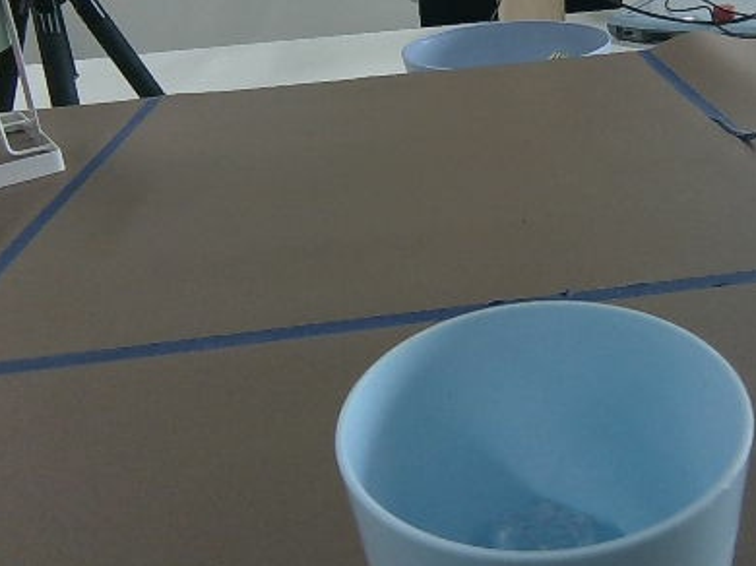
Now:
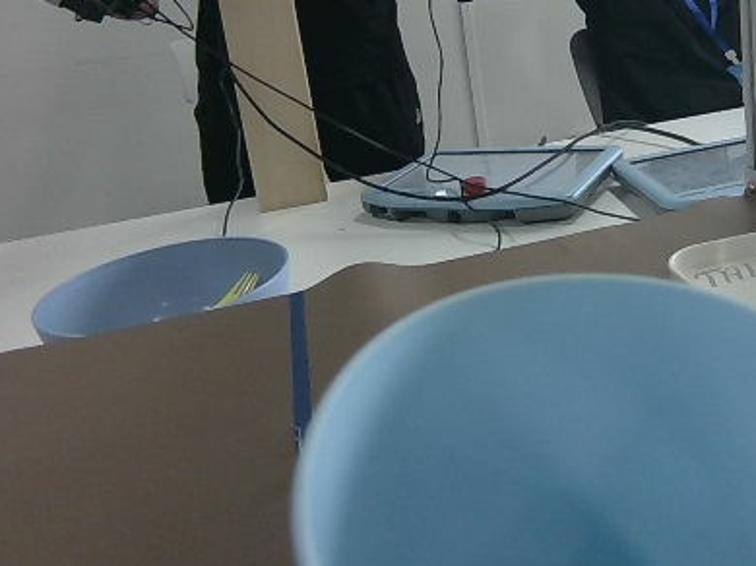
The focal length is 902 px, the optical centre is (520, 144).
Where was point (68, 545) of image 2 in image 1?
[573, 170]
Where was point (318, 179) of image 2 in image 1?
[558, 2]
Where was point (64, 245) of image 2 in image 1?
[334, 46]
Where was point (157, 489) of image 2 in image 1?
[621, 146]
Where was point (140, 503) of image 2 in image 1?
[612, 152]
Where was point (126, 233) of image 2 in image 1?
[386, 41]
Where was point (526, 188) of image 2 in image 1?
out of view
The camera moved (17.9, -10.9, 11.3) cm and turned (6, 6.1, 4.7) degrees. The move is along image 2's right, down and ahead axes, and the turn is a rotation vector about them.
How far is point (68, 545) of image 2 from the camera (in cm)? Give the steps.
In image 1: (573, 170)
Lens distortion: small
Corrected for the turn = (573, 170) rotated by (-6, -6.1, -4.7) degrees = (483, 265)
Parallax in x = 483 − 68 = 415 px
Pixels from centre = 483 − 520 = -37 px
Depth = (focal length × move right − pixels from centre × move ahead) / parallax = (902 × 17.9 − (-37) × 11.3) / 415 = (16145.8 − (-418.1)) / 415 = 16563.9 / 415 = 39.9 cm
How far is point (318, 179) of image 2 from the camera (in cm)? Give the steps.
In image 1: (558, 2)
Lens distortion: small
Corrected for the turn = (558, 2) rotated by (-6, -6.1, -4.7) degrees = (454, 99)
Parallax in x = 454 − 318 = 136 px
Pixels from centre = 454 − 520 = -66 px
Depth = (focal length × move right − pixels from centre × move ahead) / parallax = (902 × 17.9 − (-66) × 11.3) / 136 = (16145.8 − (-745.8)) / 136 = 16891.6 / 136 = 124.2 cm
